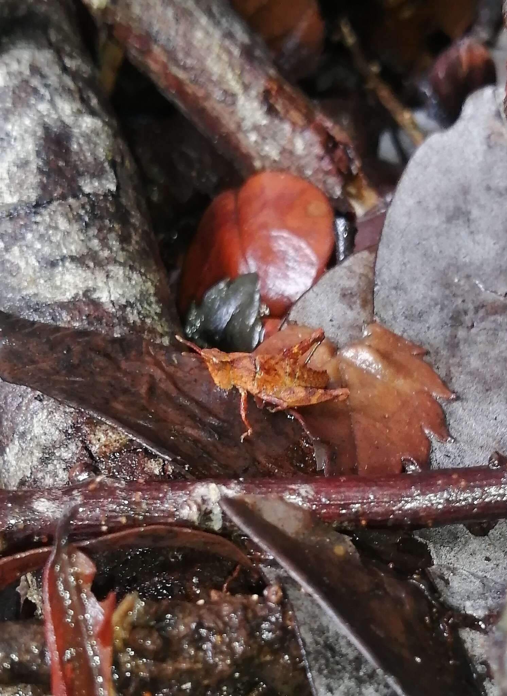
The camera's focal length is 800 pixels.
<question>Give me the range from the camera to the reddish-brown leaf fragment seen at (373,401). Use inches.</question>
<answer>Approximately 3.8 in.</answer>
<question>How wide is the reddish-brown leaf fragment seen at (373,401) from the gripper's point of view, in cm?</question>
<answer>Something like 1.9 cm.</answer>
